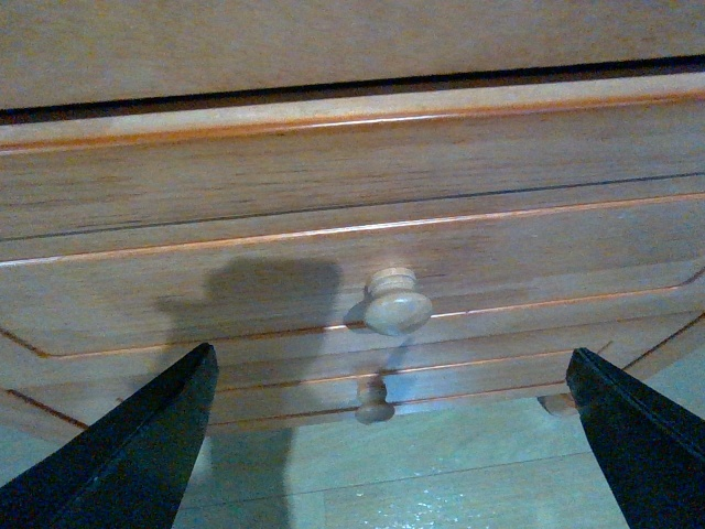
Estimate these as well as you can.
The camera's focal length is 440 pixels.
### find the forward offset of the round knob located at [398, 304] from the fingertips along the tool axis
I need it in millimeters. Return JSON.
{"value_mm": 28}

